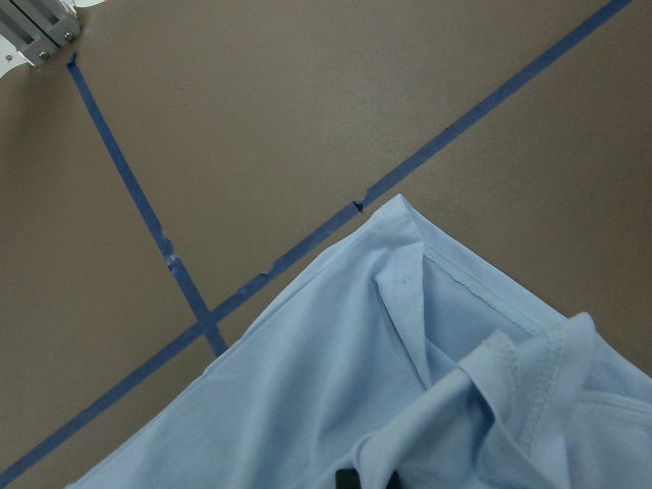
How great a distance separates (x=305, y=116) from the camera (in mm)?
357

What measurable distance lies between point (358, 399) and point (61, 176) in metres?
0.333

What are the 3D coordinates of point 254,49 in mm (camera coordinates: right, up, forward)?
(-63, 168, 409)

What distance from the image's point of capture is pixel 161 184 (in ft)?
1.234

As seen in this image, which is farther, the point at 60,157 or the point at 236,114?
the point at 60,157

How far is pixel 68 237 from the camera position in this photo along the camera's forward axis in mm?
384

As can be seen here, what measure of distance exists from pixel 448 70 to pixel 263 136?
144 millimetres

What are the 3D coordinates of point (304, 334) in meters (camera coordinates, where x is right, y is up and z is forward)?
(-0.014, -0.055, 0.284)

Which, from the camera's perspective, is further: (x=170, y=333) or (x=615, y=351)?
(x=170, y=333)

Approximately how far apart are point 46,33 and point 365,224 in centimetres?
41.5

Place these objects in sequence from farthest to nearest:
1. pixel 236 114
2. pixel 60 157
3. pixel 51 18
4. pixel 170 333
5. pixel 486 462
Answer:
pixel 51 18, pixel 60 157, pixel 236 114, pixel 170 333, pixel 486 462

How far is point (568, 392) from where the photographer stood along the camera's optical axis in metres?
0.214

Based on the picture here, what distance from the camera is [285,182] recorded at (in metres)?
0.337

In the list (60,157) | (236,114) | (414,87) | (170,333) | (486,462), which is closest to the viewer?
(486,462)

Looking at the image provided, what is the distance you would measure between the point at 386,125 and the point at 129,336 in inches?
9.06

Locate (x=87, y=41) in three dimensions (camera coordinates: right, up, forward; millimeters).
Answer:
(-253, 212, 495)

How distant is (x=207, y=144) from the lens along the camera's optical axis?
0.379 m

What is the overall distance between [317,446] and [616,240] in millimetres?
196

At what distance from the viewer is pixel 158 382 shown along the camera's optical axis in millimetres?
302

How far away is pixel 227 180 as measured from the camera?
35.6 centimetres

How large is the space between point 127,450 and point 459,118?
0.981 ft

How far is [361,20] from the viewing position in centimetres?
38.2
